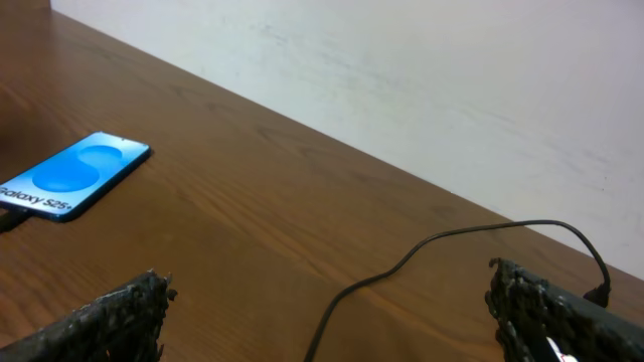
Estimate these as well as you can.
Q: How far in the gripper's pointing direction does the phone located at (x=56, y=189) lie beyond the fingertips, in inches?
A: 8.3 inches.
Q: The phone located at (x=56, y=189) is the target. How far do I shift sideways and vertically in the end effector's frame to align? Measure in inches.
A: Left: 10.1 inches, then down: 2.7 inches.
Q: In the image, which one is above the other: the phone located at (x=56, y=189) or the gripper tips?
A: The phone located at (x=56, y=189).
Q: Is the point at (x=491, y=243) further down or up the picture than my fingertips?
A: Up.
